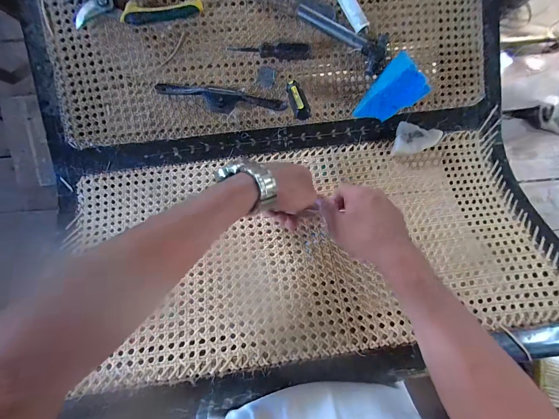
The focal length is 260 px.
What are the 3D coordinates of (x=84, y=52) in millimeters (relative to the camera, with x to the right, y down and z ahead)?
(-300, -242, 401)

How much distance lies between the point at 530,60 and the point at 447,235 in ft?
4.670

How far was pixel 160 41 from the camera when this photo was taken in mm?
402

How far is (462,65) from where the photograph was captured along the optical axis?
17.19 inches

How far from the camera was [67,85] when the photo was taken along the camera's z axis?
405mm

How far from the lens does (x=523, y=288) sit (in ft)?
1.151

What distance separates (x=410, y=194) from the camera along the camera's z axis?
0.413 meters

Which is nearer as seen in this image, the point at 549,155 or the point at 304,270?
the point at 304,270

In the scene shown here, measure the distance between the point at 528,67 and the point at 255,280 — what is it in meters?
1.666

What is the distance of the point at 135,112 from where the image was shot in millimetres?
415

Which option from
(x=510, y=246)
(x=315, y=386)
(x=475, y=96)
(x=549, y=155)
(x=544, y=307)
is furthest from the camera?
(x=549, y=155)

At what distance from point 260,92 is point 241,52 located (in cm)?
6.8

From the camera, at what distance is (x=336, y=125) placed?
0.439 metres

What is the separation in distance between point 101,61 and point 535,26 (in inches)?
64.33

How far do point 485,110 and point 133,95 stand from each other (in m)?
0.584

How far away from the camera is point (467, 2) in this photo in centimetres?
42.4

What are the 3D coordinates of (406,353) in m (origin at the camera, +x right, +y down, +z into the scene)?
(0.162, 0.185, 0.334)

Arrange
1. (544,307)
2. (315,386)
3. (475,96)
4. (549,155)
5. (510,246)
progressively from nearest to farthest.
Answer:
(315,386), (544,307), (510,246), (475,96), (549,155)

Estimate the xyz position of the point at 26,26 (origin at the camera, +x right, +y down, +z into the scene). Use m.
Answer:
(-0.381, -0.277, 0.393)

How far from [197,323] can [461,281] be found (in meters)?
0.362

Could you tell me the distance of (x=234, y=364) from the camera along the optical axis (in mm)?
322

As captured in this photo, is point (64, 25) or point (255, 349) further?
point (64, 25)
